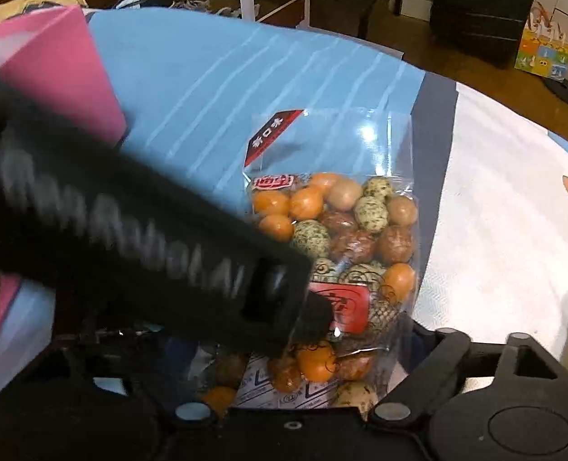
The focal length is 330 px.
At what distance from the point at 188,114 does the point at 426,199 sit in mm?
190

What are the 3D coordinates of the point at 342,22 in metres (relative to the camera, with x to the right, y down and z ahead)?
(0.220, -0.800, 1.106)

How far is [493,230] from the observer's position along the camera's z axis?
186mm

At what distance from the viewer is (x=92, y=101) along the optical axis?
18.4 cm

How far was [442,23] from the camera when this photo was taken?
3.366 feet

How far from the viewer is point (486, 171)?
0.695ft

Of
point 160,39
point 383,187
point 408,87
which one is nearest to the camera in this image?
point 383,187

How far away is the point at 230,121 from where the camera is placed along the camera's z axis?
9.67 inches

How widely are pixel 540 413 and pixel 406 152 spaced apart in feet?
0.449

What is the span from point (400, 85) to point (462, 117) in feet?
0.198

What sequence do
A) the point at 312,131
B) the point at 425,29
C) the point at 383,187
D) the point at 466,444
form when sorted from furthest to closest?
1. the point at 425,29
2. the point at 312,131
3. the point at 383,187
4. the point at 466,444

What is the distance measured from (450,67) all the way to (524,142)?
1.027 m

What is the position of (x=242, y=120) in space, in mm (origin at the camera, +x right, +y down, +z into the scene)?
(-32, -83, 245)

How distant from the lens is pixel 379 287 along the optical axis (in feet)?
0.409

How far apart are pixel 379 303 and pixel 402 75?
0.239 metres

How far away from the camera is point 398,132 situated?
160 millimetres

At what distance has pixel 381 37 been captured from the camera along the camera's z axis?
1.124 meters

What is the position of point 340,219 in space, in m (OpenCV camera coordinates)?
(0.023, -0.005, 0.140)

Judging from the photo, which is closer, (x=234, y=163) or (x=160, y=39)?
(x=234, y=163)

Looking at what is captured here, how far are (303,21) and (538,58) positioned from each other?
99.3 centimetres

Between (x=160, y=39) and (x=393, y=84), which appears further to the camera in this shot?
(x=160, y=39)

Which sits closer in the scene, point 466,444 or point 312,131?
point 466,444

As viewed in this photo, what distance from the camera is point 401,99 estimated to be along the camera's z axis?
9.93 inches
